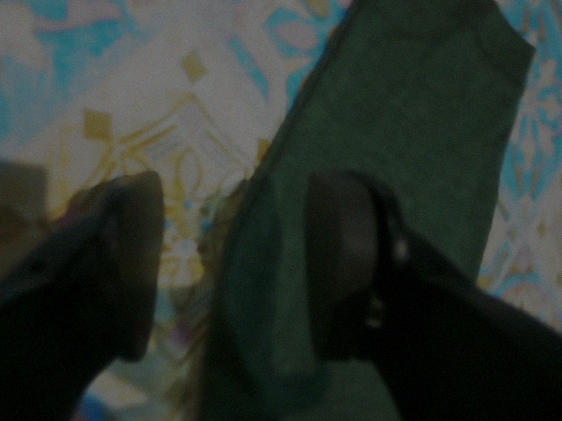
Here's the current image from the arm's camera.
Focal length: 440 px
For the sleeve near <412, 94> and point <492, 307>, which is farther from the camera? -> the sleeve near <412, 94>
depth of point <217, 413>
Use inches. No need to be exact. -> 5 inches
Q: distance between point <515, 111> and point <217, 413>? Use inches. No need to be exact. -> 8 inches
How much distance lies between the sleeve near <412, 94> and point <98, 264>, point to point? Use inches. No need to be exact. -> 6 inches
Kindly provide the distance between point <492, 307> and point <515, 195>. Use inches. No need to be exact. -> 7 inches
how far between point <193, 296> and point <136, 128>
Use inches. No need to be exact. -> 2 inches
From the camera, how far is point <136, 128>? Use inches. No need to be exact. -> 5 inches
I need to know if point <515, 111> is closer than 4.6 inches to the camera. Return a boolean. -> false
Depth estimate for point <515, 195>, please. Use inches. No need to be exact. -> 9 inches
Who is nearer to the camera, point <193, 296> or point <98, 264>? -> point <98, 264>
